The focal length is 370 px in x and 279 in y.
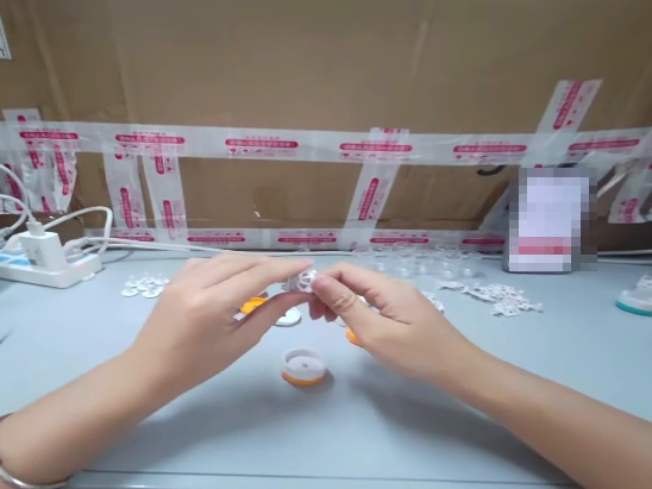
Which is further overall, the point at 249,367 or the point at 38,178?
the point at 38,178

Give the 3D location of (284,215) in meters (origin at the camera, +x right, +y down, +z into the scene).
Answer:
(-0.060, -0.054, 0.527)

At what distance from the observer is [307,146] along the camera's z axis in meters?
0.46

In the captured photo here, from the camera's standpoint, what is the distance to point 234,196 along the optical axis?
49.1 cm

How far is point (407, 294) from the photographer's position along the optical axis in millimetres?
221

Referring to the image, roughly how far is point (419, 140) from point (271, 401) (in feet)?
1.33

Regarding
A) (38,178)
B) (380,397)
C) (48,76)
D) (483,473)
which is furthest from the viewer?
(38,178)

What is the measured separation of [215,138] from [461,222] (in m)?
0.37

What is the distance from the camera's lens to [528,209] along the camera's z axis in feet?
1.75

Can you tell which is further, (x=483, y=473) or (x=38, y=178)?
(x=38, y=178)

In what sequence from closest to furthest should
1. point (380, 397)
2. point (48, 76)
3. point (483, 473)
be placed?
point (483, 473) < point (380, 397) < point (48, 76)

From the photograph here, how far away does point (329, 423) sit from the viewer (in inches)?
9.27

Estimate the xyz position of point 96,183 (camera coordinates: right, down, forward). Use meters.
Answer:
(-0.300, -0.108, 0.450)

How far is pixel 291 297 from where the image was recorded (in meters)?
0.23

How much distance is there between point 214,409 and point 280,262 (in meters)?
0.14

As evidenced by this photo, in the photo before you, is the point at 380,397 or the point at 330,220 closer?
the point at 380,397

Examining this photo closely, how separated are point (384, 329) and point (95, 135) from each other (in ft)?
1.44

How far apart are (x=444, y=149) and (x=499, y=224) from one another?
7.04 inches

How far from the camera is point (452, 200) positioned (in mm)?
546

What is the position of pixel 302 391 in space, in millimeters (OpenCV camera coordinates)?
(-17, 141, 266)

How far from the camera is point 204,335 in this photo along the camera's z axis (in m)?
0.18

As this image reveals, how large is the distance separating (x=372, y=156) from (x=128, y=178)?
304 millimetres

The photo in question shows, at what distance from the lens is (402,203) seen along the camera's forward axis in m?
0.54
